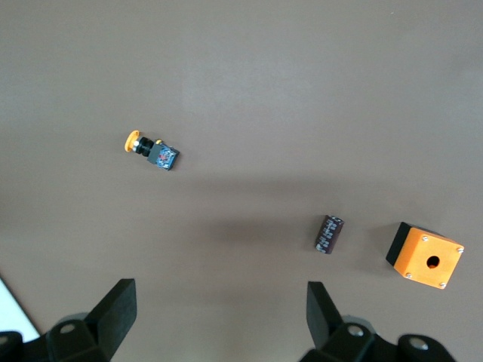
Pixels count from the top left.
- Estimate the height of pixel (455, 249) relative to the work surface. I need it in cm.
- 6.1 cm
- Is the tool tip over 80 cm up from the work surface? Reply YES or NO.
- NO
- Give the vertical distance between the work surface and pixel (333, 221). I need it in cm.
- 2.2 cm
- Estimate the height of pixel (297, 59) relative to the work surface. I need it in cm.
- 0.0 cm
